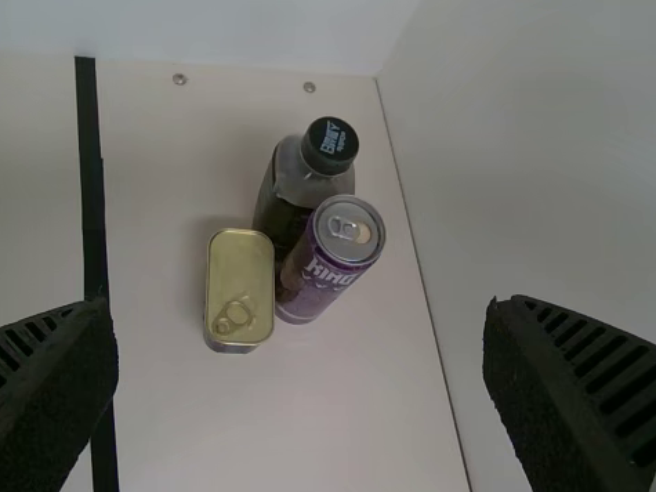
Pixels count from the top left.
> What depth does the camera see the spot at pixel column 368, row 123 at? In millimeters, please. Reply in plain English.
The distance between the lens and the spot at pixel column 368, row 123 is 626 mm.
> I need to know which is nearer the camera, the spot at pixel column 174, row 452 or the spot at pixel column 341, row 105. Reply in plain English.
For the spot at pixel column 174, row 452 versus the spot at pixel column 341, row 105, closer to the camera is the spot at pixel column 174, row 452.
> Can you measure the spot at pixel column 640, row 303 to the spot at pixel column 232, row 190? In millimeters, please. Reply in plain English.
The distance of the spot at pixel column 640, row 303 from the spot at pixel column 232, row 190 is about 366 mm.
> Of the spot at pixel column 232, row 190 and the spot at pixel column 565, row 266, which lies nearer to the camera? Reply in plain English.
Looking at the spot at pixel column 232, row 190 and the spot at pixel column 565, row 266, what sits nearer the lens is the spot at pixel column 565, row 266.
> Q: distance between the bottle at pixel column 297, row 190 and the spot at pixel column 104, row 35? In millimeters, please. Reply in plain English.
Straight-line distance, the bottle at pixel column 297, row 190 to the spot at pixel column 104, row 35: 272 mm.
> How far is the bottle at pixel column 297, row 190 from me, looking through this camera? In millimeters, please. Reply in plain English.
The estimated depth of the bottle at pixel column 297, row 190 from the camera is 414 mm.
